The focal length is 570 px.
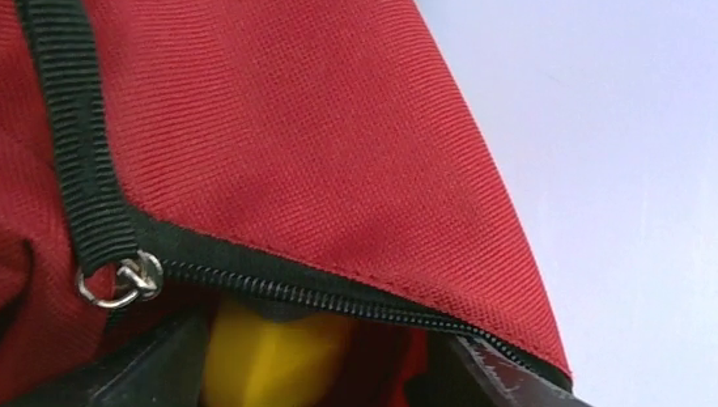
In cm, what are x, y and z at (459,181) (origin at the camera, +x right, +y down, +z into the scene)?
(2.3, -0.5, 13.3)

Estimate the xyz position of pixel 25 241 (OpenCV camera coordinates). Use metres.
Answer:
(-0.058, 0.007, 0.095)

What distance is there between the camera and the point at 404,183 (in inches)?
5.06

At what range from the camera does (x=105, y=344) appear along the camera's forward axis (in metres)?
0.119

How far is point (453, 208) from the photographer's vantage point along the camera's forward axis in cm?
12.9

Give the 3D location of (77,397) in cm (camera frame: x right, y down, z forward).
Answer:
(-4.3, 3.0, 8.4)

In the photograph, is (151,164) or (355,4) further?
(355,4)

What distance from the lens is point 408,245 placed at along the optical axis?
12.1cm

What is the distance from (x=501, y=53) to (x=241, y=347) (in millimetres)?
541

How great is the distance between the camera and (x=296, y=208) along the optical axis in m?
0.117

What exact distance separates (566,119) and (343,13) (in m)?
0.475

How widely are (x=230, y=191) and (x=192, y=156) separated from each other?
0.033ft

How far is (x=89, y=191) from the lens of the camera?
0.099 m

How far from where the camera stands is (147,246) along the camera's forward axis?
0.333 ft

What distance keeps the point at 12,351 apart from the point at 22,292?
0.012 metres

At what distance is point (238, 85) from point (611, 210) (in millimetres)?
494

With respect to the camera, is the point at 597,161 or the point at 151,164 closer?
the point at 151,164

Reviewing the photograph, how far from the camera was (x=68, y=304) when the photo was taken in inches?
3.85

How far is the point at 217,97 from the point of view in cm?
11.9

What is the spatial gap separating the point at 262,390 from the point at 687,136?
51.5cm

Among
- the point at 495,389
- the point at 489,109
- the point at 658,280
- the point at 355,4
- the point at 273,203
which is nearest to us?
the point at 495,389

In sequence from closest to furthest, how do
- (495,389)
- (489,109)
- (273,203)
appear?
(495,389) → (273,203) → (489,109)

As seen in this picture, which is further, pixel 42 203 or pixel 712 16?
pixel 712 16
